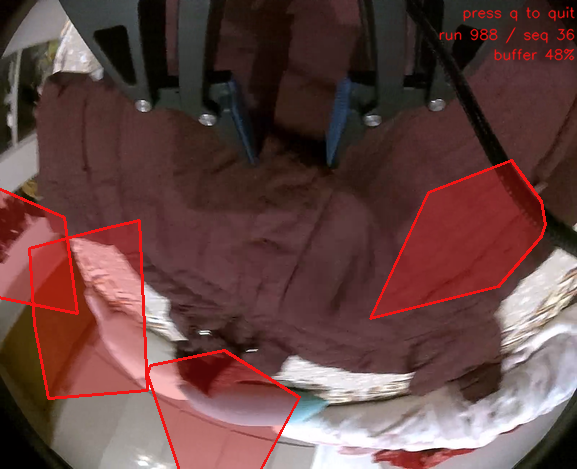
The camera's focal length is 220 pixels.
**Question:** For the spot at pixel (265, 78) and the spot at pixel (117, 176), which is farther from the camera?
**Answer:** the spot at pixel (117, 176)

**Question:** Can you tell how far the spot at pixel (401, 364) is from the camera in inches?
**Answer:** 7.6 in

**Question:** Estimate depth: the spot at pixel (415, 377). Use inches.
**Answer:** 7.2 in

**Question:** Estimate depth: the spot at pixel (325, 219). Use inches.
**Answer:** 5.4 in

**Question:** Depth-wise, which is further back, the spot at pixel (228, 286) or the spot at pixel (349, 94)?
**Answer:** the spot at pixel (228, 286)

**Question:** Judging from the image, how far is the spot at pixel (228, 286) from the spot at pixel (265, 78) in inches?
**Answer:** 6.5 in

